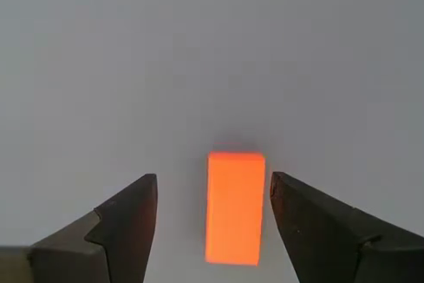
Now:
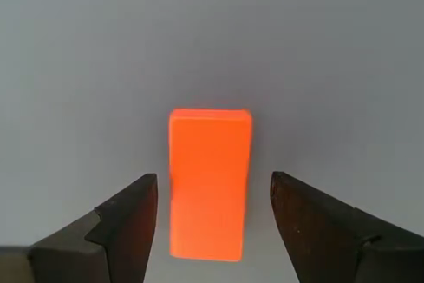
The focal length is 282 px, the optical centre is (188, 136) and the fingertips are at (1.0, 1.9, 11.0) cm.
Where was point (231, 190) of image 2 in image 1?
[253, 210]
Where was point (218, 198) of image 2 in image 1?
[244, 215]
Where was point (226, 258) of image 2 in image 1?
[246, 261]
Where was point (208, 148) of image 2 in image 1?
[236, 180]
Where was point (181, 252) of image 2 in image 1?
[212, 258]
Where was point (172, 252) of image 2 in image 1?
[207, 258]
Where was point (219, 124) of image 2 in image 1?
[245, 164]
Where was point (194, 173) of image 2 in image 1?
[226, 197]
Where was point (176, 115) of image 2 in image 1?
[212, 156]
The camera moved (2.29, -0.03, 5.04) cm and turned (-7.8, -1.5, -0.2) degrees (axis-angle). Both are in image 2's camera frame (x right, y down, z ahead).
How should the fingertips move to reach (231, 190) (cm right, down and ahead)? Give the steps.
In image 1: (253, 210)
Lens distortion: small
With the camera's turn undone = (253, 210) rotated by (7.8, 1.5, 0.2) degrees = (259, 171)
Disparity in x = 259 - 231 = 28 px
Pixels from centre = 259 - 188 = 71 px
Depth = (focal length · move right - pixels from centre · move ahead) / disparity = (282 · 2.29 - 71 · 5.04) / 28 = (645.78 - 357.84) / 28 = 287.94 / 28 = 10.3 cm
Right of the camera = (x - centre x) · depth / focal length = (231 - 188) · 10.3 / 282 = 1.6 cm
Down from the camera = (y - centre y) · depth / focal length = (190 - 136) · 10.3 / 282 = 2.0 cm
From the fingertips = (right, down, depth) - fingertips = (1.6, 2.0, 10.3) - (1.0, 1.9, 11.0) = (0.6, 0.1, -0.7) cm
If I closed now, would that point be between the fingertips? yes
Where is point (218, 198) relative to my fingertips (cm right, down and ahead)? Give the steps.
In image 1: (244, 215)
Lens distortion: small
With the camera's turn undone = (244, 215) rotated by (7.8, 1.5, 0.2) degrees = (250, 175)
Disparity in x = 250 - 218 = 32 px
Pixels from centre = 250 - 188 = 62 px
Depth = (focal length · move right - pixels from centre · move ahead) / disparity = (282 · 2.29 - 62 · 5.04) / 32 = (645.78 - 312.48) / 32 = 333.3 / 32 = 10.4 cm
Right of the camera = (x - centre x) · depth / focal length = (218 - 188) · 10.4 / 282 = 1.1 cm
Down from the camera = (y - centre y) · depth / focal length = (198 - 136) · 10.4 / 282 = 2.3 cm
From the fingertips = (right, down, depth) - fingertips = (1.1, 2.3, 10.4) - (1.0, 1.9, 11.0) = (0.1, 0.4, -0.6) cm
If I closed now, would that point be between the fingertips? yes
